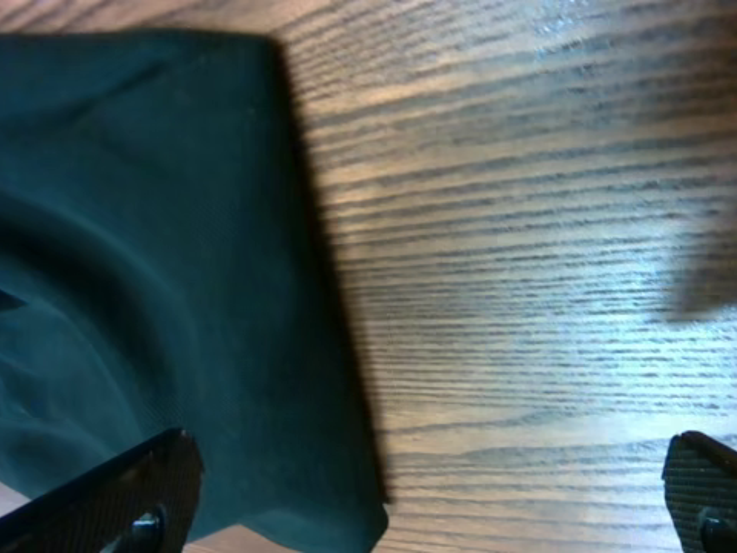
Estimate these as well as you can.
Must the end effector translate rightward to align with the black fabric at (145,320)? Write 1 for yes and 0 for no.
0
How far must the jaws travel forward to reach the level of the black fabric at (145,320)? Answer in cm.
7 centimeters
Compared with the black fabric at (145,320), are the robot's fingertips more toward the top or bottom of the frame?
bottom
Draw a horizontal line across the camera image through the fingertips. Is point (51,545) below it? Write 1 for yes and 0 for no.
1
